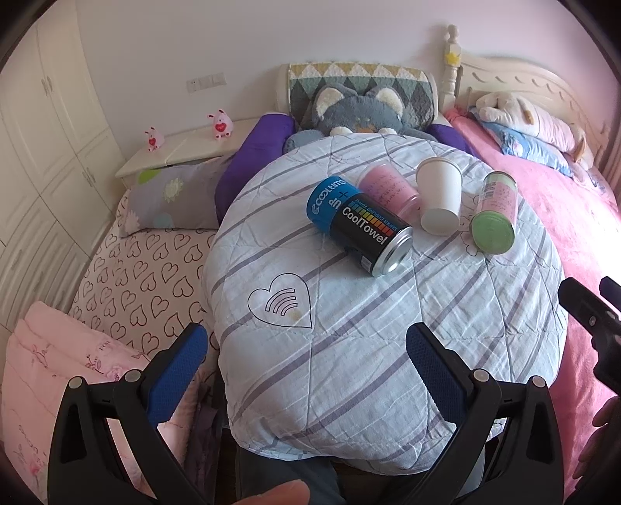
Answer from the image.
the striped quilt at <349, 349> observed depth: 20.4 centimeters.
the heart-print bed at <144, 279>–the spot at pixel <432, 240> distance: 98.8 centimeters.
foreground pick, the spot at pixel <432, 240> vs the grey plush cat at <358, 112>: The spot at pixel <432, 240>.
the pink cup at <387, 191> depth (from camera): 26.4 centimeters.
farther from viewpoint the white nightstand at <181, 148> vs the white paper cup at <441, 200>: The white nightstand.
